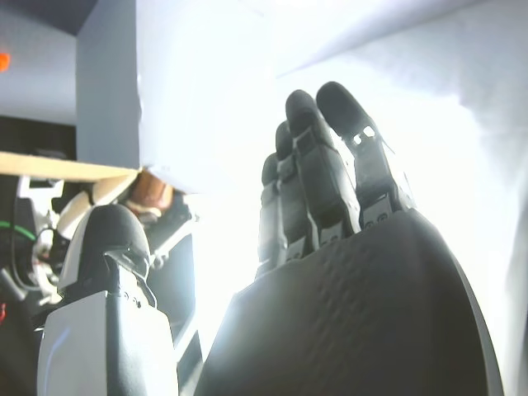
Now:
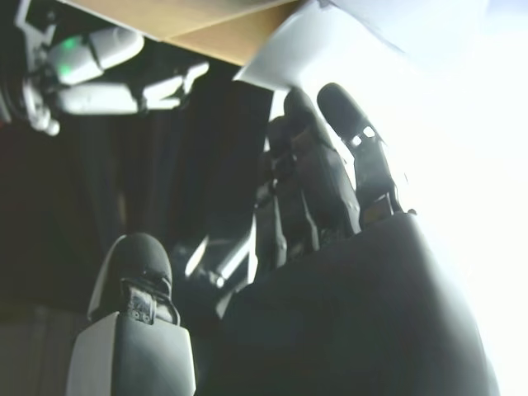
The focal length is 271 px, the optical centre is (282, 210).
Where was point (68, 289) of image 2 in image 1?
out of view
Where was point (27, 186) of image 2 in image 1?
out of view
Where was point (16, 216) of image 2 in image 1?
out of view
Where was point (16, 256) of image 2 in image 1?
out of view
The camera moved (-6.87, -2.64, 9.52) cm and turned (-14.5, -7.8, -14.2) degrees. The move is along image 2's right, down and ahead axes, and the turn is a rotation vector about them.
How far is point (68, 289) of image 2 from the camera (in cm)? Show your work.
In image 1: out of view, so can't triangulate
Depth by eye ≈ 79.3 cm
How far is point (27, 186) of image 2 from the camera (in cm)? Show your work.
In image 1: out of view, so can't triangulate
Depth by eye ≈ 70.8 cm
